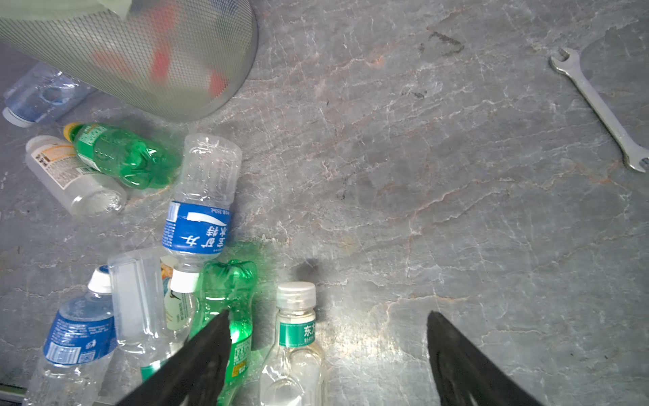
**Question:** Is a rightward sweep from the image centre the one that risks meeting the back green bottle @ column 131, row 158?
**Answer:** No.

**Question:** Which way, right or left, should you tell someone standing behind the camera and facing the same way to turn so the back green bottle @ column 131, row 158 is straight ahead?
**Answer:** Left.

